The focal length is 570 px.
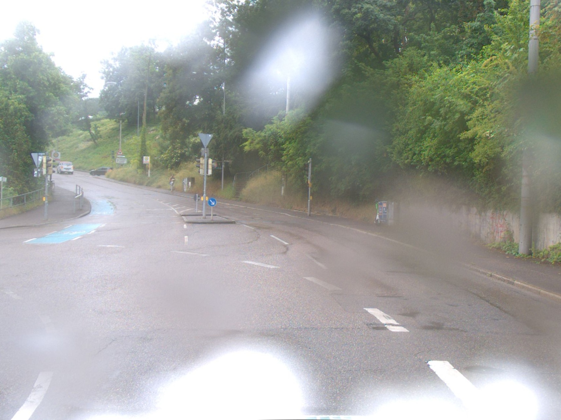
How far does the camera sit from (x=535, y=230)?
599 inches

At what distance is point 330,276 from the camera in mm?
11519

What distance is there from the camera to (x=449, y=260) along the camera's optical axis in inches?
579

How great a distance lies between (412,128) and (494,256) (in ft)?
26.9

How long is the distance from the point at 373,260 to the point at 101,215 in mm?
22348

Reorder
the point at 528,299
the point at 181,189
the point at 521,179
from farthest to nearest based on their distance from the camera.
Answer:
the point at 181,189 > the point at 521,179 > the point at 528,299

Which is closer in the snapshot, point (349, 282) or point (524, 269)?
point (349, 282)

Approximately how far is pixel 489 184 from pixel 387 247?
12.5ft

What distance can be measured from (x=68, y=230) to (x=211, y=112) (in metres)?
38.8

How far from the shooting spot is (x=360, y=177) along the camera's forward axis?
32286mm

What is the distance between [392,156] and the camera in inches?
935

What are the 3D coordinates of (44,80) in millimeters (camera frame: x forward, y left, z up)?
(36393, 14950, 7826)

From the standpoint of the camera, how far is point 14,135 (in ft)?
110

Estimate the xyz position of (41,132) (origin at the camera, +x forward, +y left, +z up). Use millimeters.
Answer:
(37496, 15574, 4845)

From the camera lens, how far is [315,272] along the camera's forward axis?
12.1 meters

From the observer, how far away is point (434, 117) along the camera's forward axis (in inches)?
778

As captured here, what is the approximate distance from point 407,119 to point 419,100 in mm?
2162

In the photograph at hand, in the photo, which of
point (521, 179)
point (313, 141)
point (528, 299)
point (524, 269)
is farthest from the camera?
point (313, 141)

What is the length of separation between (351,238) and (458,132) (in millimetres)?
5195

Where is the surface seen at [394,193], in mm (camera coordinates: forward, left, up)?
(26828, -5427, 759)

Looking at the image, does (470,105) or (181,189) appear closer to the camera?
(470,105)

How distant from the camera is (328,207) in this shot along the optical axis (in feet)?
116

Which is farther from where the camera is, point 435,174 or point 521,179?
point 435,174
